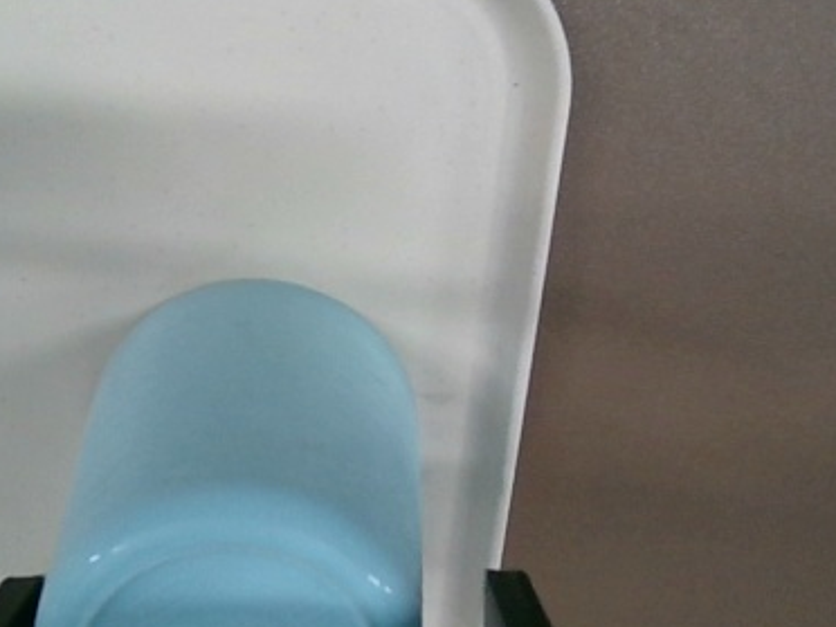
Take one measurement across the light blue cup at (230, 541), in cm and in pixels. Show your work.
True size ≈ 5.5 cm
Endpoints: (61, 541), (419, 541)
Size in the image = 419 - 61 = 358 px
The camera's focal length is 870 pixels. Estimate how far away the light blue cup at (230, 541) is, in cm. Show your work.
Depth = focal length × true size / size in the image = 870 × 5.5 / 358 = 13.4 cm
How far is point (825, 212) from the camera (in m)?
0.195
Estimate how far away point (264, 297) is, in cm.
18.4
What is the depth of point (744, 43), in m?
0.185
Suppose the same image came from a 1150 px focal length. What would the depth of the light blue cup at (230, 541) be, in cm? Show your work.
Depth = focal length × true size / size in the image = 1150 × 5.5 / 358 = 17.7 cm
